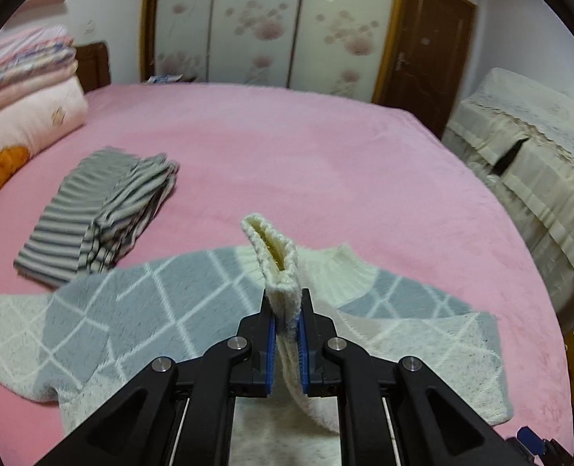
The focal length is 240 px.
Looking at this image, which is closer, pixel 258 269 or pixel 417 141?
pixel 258 269

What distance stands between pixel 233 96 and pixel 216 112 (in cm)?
28.7

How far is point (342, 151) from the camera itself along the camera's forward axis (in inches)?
22.97

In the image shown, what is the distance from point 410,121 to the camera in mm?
1012

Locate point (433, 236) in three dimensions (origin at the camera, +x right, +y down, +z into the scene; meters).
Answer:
(0.252, 0.006, 0.367)

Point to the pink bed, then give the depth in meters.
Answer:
(322, 156), 0.537 meters

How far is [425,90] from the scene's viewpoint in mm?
2039

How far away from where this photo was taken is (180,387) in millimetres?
56

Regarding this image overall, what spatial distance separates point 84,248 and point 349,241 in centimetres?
35.4

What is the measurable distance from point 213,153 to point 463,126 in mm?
1673

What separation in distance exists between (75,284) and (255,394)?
27.3cm

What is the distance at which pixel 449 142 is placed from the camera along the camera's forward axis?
1415 millimetres

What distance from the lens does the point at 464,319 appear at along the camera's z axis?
23.8 cm

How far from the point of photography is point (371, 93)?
168.9 centimetres

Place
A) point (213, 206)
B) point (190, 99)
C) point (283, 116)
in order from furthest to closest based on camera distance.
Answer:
1. point (190, 99)
2. point (283, 116)
3. point (213, 206)

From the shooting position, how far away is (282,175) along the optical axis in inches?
17.63

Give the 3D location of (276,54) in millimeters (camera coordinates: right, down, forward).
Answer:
(-73, -1423, 1565)

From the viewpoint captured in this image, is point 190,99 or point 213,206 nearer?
point 213,206
